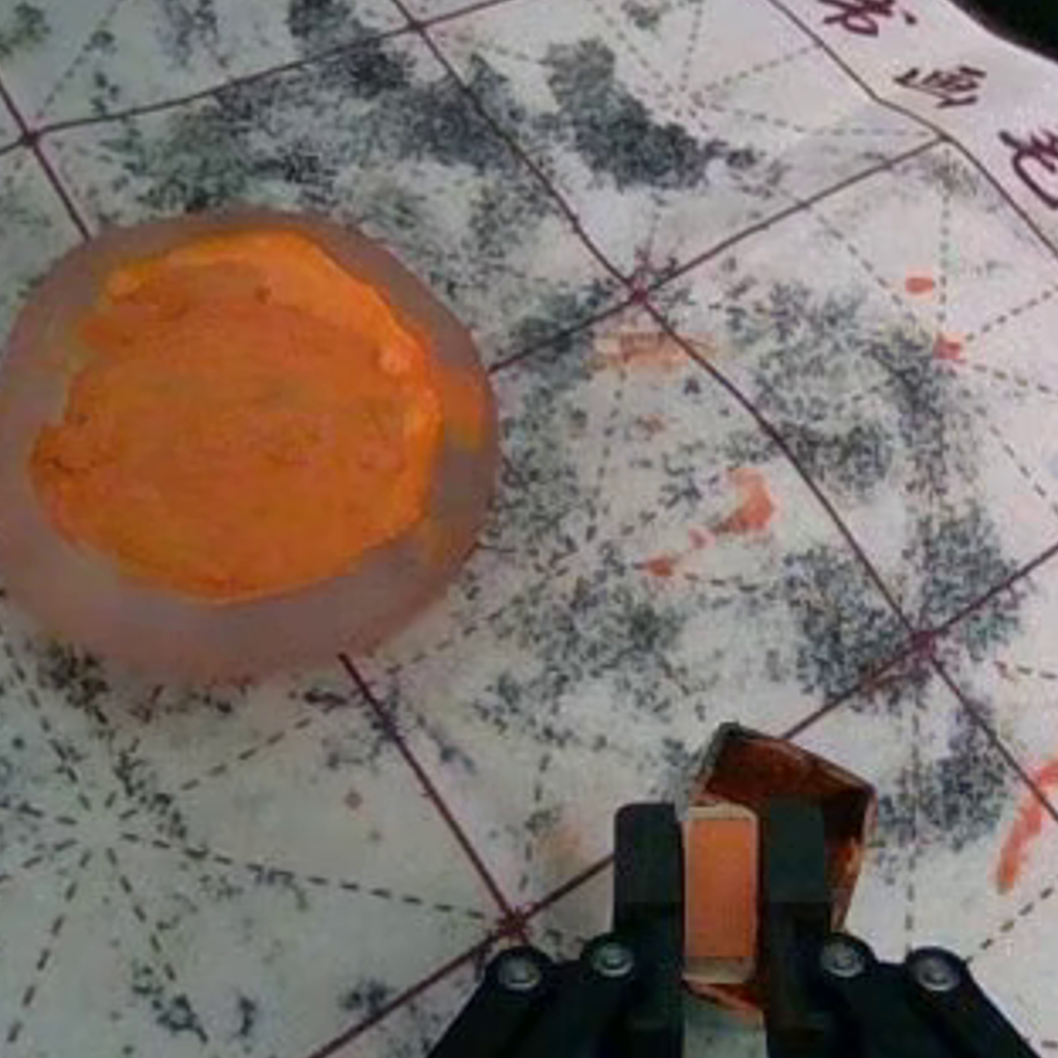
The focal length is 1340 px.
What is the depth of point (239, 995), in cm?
20.9
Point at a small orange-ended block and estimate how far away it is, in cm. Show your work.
Pixel: (717, 829)
Edges: (722, 805), (722, 981)
Span in pixels = 981 - 805 = 176 px
Physical span ~ 2.0 cm
Depth = focal length * physical span / span in pixels = 1340 * 2.0 / 176 = 15.2 cm
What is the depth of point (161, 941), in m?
0.211
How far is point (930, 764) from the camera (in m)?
0.255
